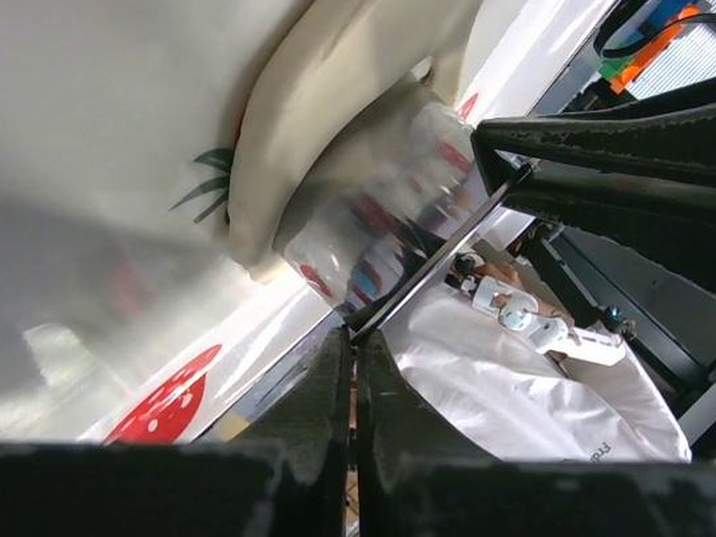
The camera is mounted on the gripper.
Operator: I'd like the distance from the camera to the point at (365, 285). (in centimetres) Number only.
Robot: 12.1
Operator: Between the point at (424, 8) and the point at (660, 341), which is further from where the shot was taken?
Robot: point at (660, 341)
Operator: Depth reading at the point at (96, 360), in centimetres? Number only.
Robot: 11.5
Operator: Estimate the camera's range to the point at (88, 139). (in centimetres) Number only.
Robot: 6.1
